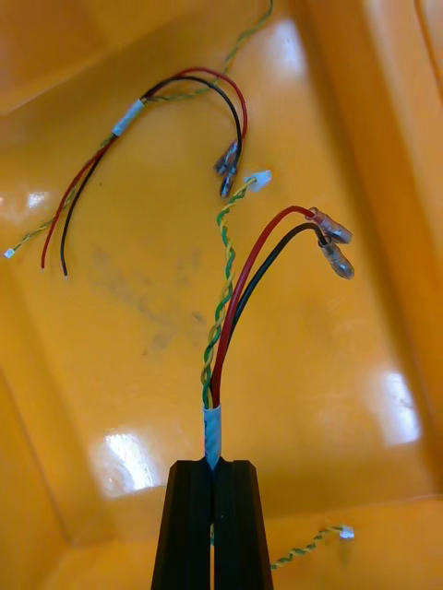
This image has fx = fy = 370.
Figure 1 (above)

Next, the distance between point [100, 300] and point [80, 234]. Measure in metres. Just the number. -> 0.044
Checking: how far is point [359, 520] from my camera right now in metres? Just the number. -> 0.209
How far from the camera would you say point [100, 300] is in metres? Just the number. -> 0.234
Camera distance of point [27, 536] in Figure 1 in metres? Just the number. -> 0.247
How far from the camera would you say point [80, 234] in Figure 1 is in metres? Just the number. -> 0.230
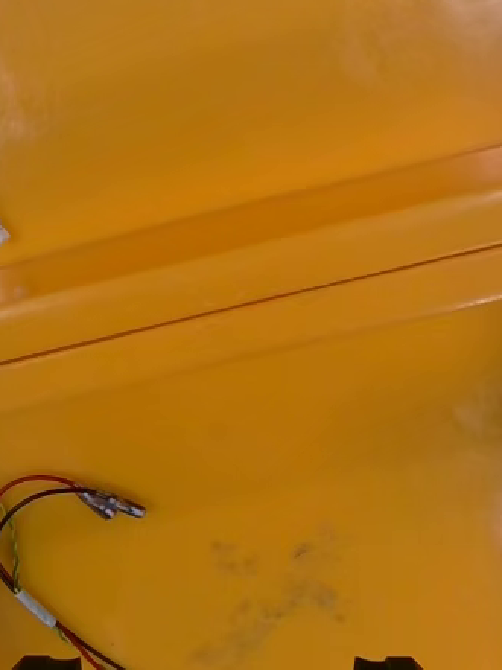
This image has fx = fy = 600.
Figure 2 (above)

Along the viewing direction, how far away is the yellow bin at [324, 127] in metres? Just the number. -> 0.214
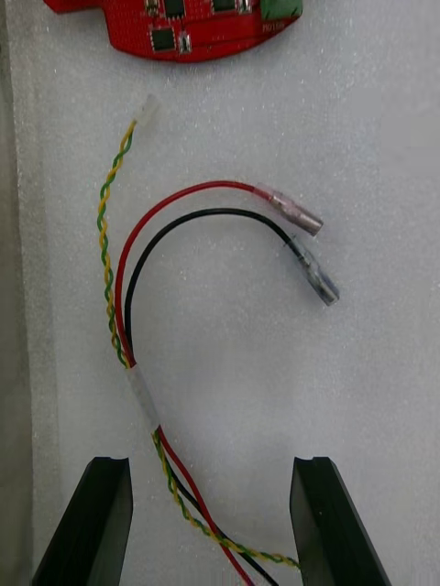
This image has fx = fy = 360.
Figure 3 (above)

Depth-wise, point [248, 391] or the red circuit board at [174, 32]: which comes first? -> red circuit board at [174, 32]
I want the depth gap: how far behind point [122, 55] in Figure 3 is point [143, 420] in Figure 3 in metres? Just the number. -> 0.023
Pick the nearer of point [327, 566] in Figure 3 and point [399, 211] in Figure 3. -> point [327, 566] in Figure 3
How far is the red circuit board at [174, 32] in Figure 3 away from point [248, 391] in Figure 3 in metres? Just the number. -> 0.111
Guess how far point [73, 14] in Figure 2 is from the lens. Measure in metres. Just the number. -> 0.198
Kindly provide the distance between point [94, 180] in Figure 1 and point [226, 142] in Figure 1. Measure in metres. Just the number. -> 0.084
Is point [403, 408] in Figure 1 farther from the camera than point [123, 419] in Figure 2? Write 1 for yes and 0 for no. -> 0
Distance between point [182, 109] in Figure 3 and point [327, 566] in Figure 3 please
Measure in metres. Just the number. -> 0.118
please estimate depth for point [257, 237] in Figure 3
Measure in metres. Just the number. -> 0.113
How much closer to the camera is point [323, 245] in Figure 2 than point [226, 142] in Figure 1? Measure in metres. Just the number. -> 0.038
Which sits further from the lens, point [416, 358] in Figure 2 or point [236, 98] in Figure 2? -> point [416, 358] in Figure 2
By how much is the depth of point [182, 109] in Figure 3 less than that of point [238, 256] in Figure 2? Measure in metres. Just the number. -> 0.054
